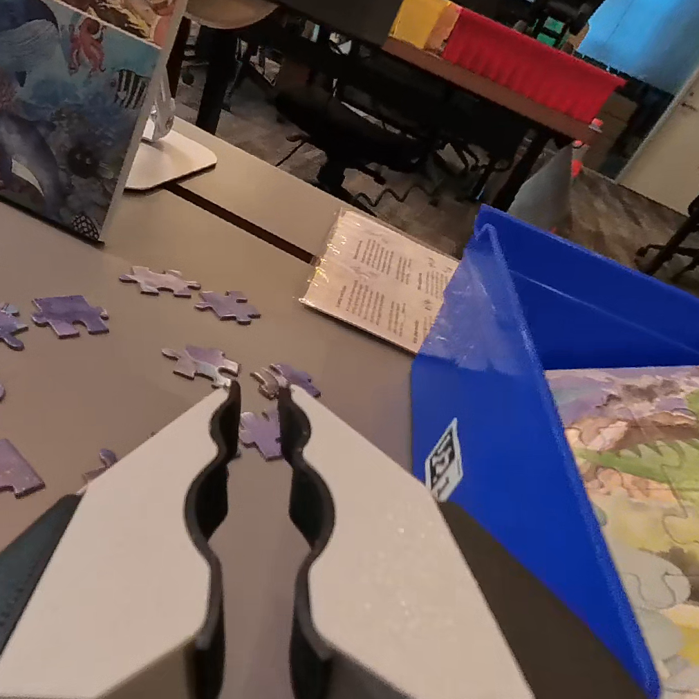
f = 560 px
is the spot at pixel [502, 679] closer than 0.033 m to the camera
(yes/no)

No

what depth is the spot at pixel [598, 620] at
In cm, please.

About 11.5 cm

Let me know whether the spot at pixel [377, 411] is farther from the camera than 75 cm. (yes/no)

No

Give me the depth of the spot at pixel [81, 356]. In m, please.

About 0.253 m

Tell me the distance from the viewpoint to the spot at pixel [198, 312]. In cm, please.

About 32.8 cm

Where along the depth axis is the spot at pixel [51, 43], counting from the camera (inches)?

About 12.8 in

